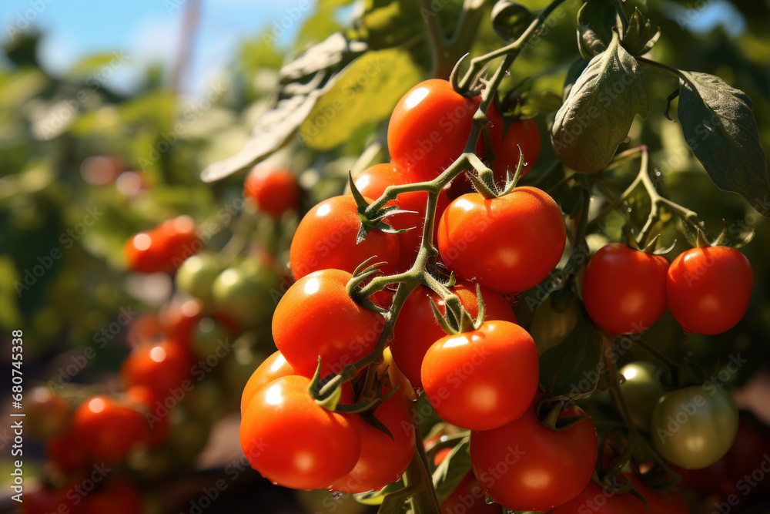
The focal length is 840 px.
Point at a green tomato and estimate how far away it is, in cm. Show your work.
Location: (694, 425)
Endpoints: (657, 448), (733, 401)
Size in the image = √((733 − 657)² + (448 − 401)²) = 89 px
Actual size ≈ 3.7 cm
Depth = focal length × actual size / size in the image = 840 × 3.7 / 89 = 34.9 cm
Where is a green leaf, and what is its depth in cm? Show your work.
Location: (599, 109)
Endpoints: (570, 166), (628, 54)
Size in the image = √((628 − 570)² + (166 − 54)²) = 126 px
Actual size ≈ 4.4 cm
Depth = focal length × actual size / size in the image = 840 × 4.4 / 126 = 29.3 cm
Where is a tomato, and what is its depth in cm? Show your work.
Location: (503, 238)
Endpoints: (438, 241), (566, 236)
Size in the image = √((566 − 438)² + (241 − 236)²) = 128 px
Actual size ≈ 4.2 cm
Depth = focal length × actual size / size in the image = 840 × 4.2 / 128 = 27.6 cm
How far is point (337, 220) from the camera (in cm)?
29.3
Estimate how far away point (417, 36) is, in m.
0.47
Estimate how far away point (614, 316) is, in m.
0.31
